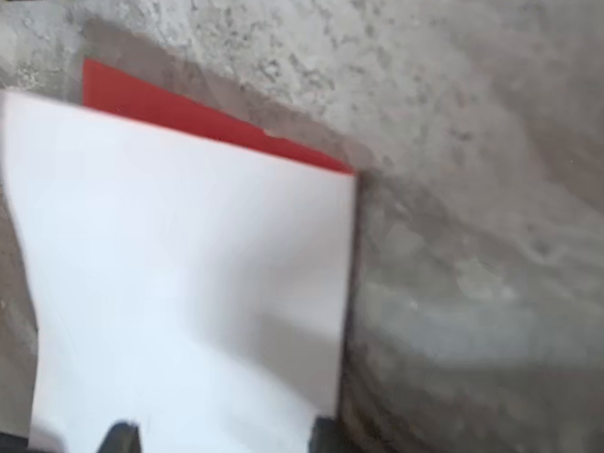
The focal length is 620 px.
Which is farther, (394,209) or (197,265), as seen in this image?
(197,265)

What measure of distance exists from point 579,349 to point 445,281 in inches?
0.65

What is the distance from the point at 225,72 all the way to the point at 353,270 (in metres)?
0.039

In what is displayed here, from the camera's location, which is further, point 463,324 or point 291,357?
point 291,357

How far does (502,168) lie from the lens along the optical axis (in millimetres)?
77

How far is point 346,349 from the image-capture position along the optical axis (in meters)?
0.102

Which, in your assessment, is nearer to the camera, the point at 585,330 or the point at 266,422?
the point at 585,330

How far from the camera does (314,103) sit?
0.308 feet

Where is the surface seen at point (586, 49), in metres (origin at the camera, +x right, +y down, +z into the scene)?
(0.030, -0.018, 0.067)

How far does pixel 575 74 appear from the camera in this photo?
0.069 m

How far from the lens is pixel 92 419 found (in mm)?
153

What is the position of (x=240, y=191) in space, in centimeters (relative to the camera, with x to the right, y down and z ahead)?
(-1.1, -0.6, 10.4)

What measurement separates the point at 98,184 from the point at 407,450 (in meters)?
0.079

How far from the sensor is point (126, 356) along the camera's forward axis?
0.140 m

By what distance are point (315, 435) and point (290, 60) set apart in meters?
0.052

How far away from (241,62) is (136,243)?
45 mm

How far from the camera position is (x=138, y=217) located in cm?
12.5

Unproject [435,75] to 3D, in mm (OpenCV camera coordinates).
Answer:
(17, -18, 80)

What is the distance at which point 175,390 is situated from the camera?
131 mm

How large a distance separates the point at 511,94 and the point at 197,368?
78 mm

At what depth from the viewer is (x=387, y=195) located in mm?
89
